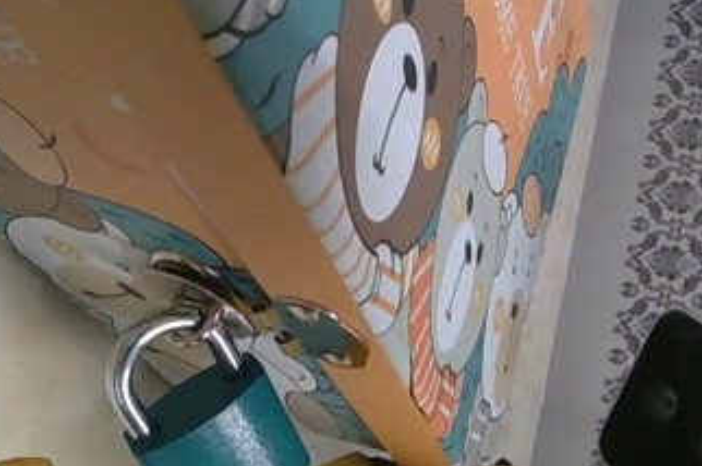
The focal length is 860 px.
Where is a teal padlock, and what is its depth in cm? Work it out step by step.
Pixel: (216, 443)
Edge pixels: (140, 460), (264, 374)
Span in pixels = √((264 - 140)² + (460 - 374)²) = 151 px
True span ≈ 2.3 cm
Depth = focal length × true span / span in pixels = 860 × 2.3 / 151 = 13.1 cm
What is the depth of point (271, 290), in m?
0.114
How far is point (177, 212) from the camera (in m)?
0.105
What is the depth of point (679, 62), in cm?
78.4
